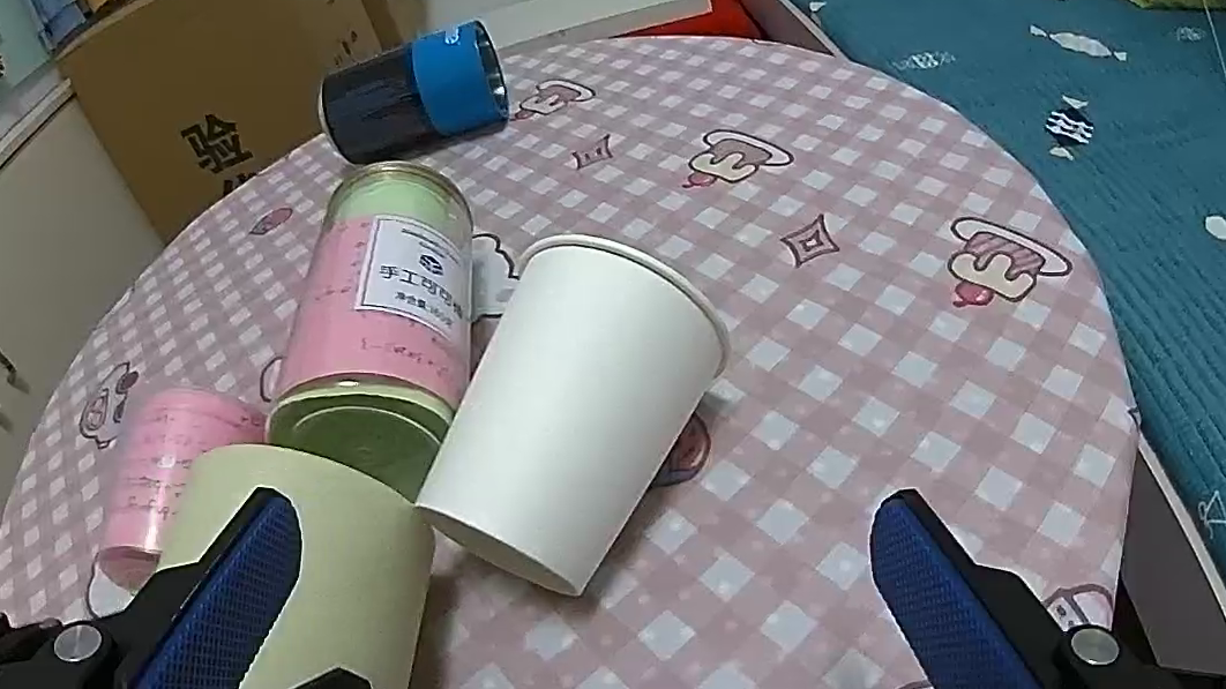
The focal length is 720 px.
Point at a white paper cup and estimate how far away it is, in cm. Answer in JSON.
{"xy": [603, 356], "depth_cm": 19.0}
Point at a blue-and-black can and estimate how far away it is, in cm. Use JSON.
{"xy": [391, 106], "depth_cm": 41.4}
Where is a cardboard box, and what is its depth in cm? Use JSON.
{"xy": [199, 80], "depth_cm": 97.0}
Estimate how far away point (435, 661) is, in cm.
19.4
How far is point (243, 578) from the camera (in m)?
0.089
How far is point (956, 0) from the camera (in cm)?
103.2
